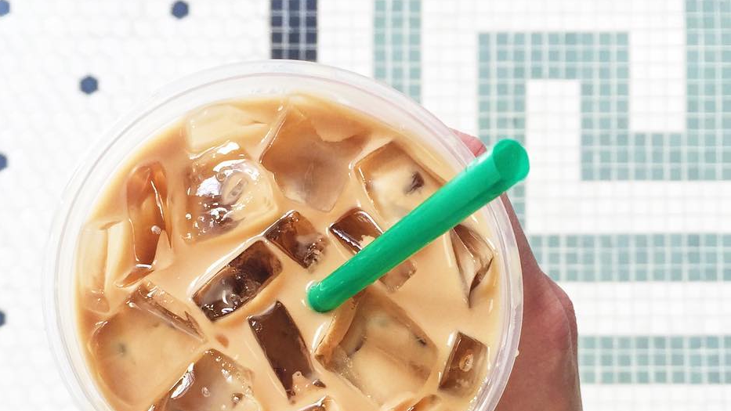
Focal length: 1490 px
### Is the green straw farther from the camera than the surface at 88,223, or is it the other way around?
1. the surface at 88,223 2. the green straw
1. the surface at 88,223

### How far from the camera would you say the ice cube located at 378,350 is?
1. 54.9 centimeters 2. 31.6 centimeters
2. 31.6 centimeters

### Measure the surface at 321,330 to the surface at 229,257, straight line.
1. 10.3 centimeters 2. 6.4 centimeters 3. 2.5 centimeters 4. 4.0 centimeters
3. 2.5 centimeters

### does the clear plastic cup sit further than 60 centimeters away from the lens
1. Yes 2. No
2. No

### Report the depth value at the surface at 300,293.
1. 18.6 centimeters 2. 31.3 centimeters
2. 31.3 centimeters

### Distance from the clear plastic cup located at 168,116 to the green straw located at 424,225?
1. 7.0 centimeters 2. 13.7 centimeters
1. 7.0 centimeters

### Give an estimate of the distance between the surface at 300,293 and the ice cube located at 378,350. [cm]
2.1 centimeters

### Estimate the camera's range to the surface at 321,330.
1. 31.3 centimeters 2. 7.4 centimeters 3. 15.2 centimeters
1. 31.3 centimeters

